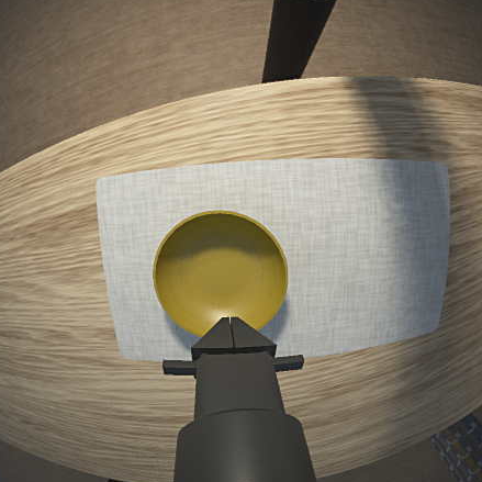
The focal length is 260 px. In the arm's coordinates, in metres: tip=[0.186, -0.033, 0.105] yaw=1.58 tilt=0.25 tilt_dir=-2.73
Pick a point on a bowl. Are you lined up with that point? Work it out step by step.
Bowl: at (220, 271)
Spot straight below the gripper: (233, 282)
Error right in the image ~ -0.015 m
Error up in the image ~ 0.012 m
Image right, in the arm's axes = (cos(yaw), sin(yaw)) = (cos(1.58), sin(1.58)) = (-0.009, 1.000)
Image up, in the arm's axes = (-sin(yaw), cos(yaw)) = (-1.000, -0.009)
Move = error right * image right + error up * image up = -0.015 * (-0.009, 1.000) + 0.012 * (-1.000, -0.009) = (-0.012, -0.015) m
Target = tip + move = (0.186, -0.033) + (-0.012, -0.015) = (0.174, -0.048) m
Length of the move = sqrt((-0.012)**2 + (-0.015)**2) = 0.019 m
Lined up (within 0.02 m)? 0.019 < 0.02, so yes
